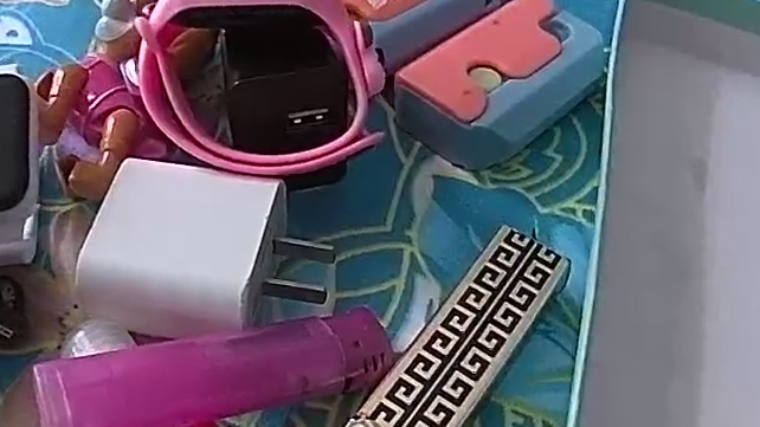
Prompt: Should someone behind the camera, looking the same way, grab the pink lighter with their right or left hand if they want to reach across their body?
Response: Right

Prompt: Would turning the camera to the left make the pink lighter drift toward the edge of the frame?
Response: No

